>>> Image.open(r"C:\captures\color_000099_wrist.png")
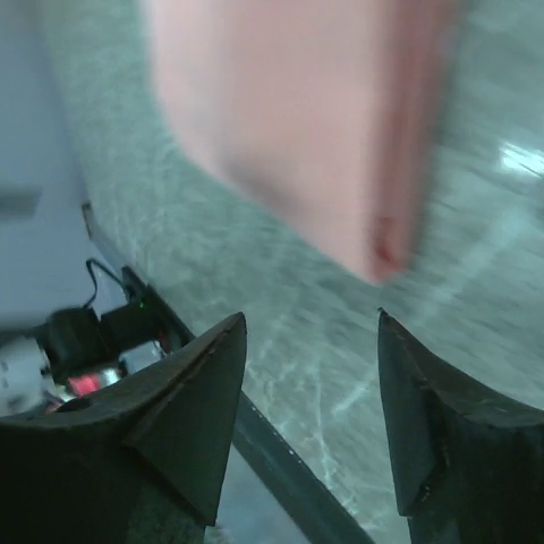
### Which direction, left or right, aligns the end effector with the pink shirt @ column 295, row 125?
left

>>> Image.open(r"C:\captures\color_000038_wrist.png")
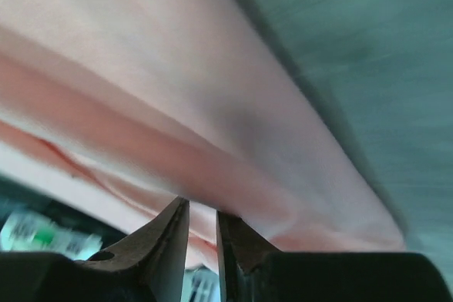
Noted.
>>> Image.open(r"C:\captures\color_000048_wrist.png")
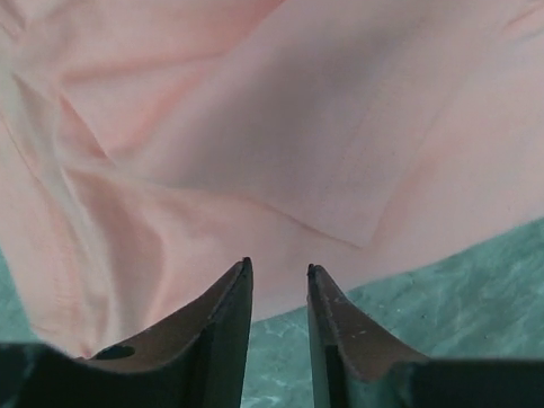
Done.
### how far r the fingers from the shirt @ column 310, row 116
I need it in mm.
71

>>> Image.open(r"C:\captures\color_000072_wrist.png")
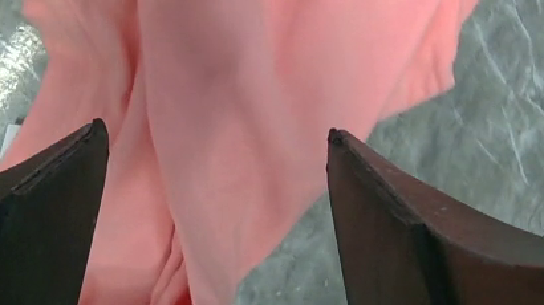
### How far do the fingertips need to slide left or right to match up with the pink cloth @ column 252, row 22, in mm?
right 12

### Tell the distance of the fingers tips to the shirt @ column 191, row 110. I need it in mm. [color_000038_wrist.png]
59

